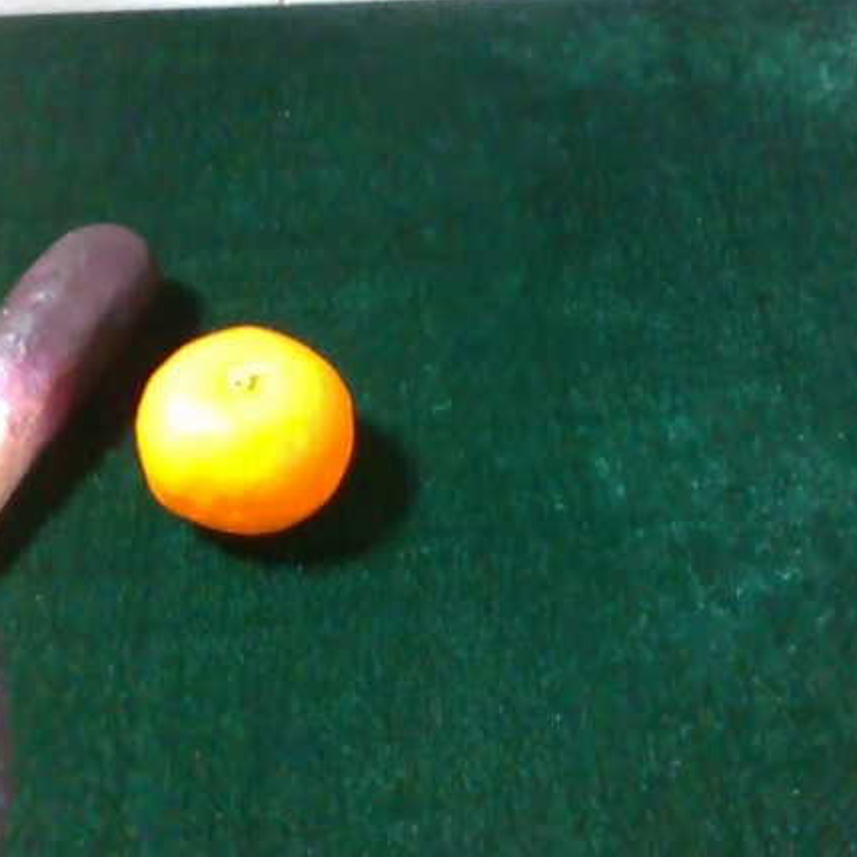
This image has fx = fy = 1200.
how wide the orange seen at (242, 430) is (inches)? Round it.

3in

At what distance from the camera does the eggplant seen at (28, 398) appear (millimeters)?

433mm

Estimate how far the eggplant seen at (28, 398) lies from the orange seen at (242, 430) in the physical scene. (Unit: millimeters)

89mm

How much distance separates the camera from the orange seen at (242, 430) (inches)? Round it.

16in

